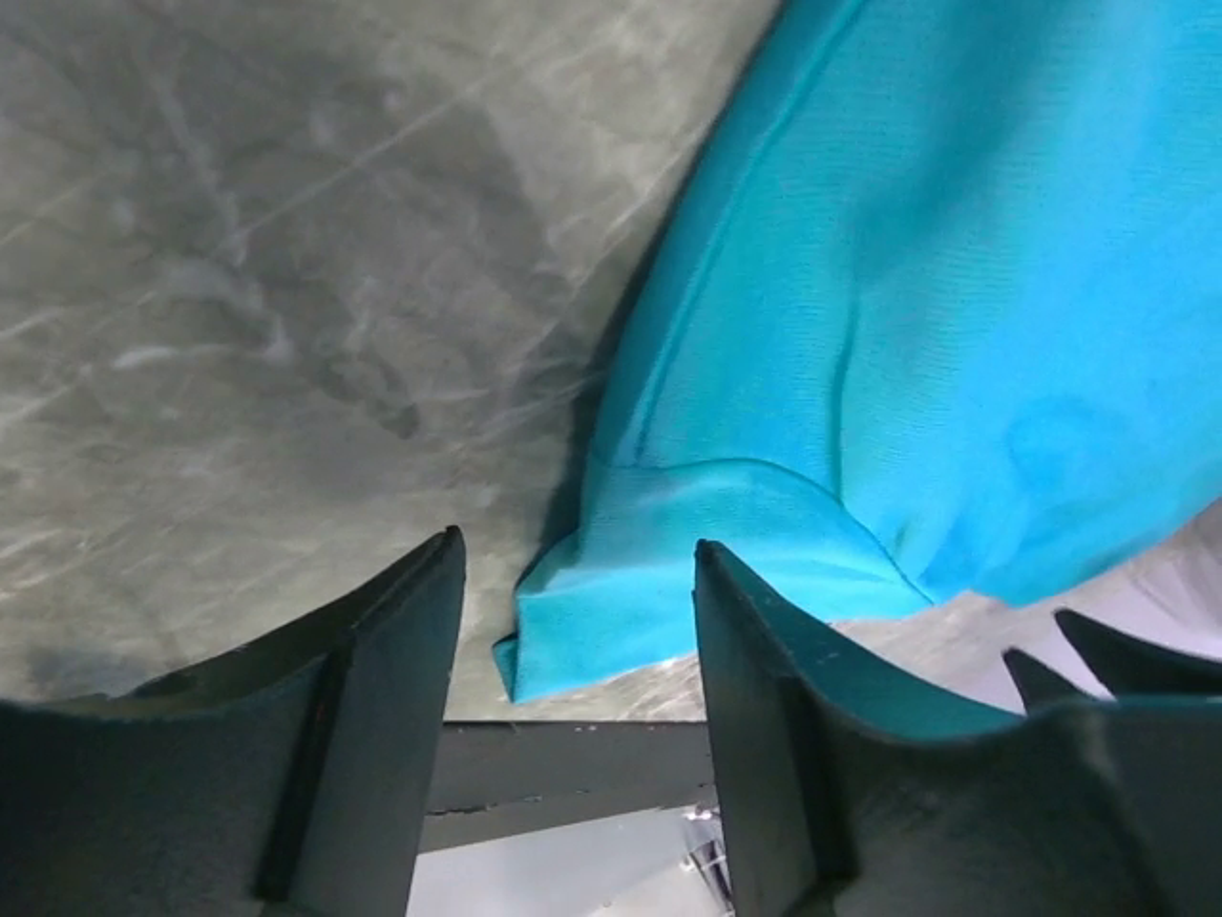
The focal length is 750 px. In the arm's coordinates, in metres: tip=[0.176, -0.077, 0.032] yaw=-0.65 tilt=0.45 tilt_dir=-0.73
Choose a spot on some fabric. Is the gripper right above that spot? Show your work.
Fabric: pixel (919, 363)
Going straight down, the gripper lands at: (526, 450)
Offset right in the picture ≈ 0.073 m
Offset up in the picture ≈ 0.024 m
Picture right, in the arm's axes = (cos(yaw), sin(yaw)) = (cos(-0.65), sin(-0.65)) = (0.796, -0.605)
Picture up, in the arm's axes = (-sin(yaw), cos(yaw)) = (0.605, 0.796)
Move = offset right · picture right + offset up · picture up = 0.073 · (0.796, -0.605) + 0.024 · (0.605, 0.796) = (0.073, -0.025) m
New position = tip + move = (0.176, -0.077) + (0.073, -0.025) = (0.249, -0.102) m
Distance to move = √(0.073² + (-0.025)²) = 0.077 m
Lined up (within 0.02 m)? 0.077 ≥ 0.02, so no
